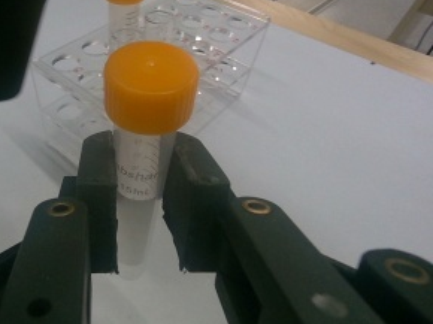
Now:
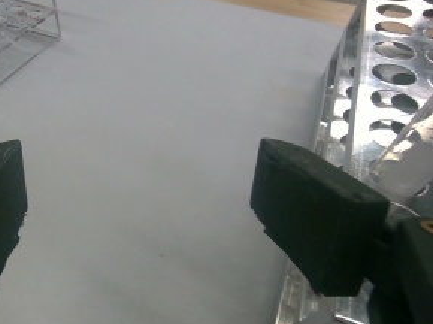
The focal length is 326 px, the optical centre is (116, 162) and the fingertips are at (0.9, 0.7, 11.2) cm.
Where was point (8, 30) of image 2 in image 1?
[201, 87]
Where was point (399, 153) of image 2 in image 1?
out of view
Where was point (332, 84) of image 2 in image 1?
out of view
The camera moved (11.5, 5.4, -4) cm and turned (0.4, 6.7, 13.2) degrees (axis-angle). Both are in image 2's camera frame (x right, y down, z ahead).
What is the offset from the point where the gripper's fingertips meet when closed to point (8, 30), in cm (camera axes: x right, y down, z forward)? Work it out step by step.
Same point in image 1: (201, 87)
Lens distortion: small
Without the rotation = (201, 87) rotated by (-0.4, -6.7, -13.2) degrees = (143, 78)
Parallax in x = 143 − 8 = 135 px
Pixels from centre = 143 − 116 = 27 px
Depth = (focal length × move right − pixels from centre × move ahead) / parallax = (326 × 11.5 − 27 × (-4)) / 135 = (3749 − (-108)) / 135 = 3857 / 135 = 28.6 cm
Right of the camera = (x − centre x) × depth / focal length = (8 − 116) × 28.6 / 326 = -9.5 cm
Down from the camera = (y − centre y) × depth / focal length = (30 − 162) × 28.6 / 326 = -11.6 cm
Offset = (right, down, depth) − fingertips = (-9.5, -11.6, 28.6) − (0.9, 0.7, 11.2) = (-10.4, -12.3, 17.4) cm
Would closing now pinch that exact spot? no
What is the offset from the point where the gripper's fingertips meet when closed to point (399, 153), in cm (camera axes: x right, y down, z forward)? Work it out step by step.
Same point in image 1: out of view, so can't triangulate
Depth ≈ 11.2 cm
Right of the camera ≈ 9.9 cm
Down from the camera ≈ -0.3 cm
Offset = (right, down, depth) − fingertips = (9.9, -0.3, 11.2) − (0.9, 0.7, 11.2) = (9.0, -1.0, 0.0) cm
Would closing now pinch that exact spot? no
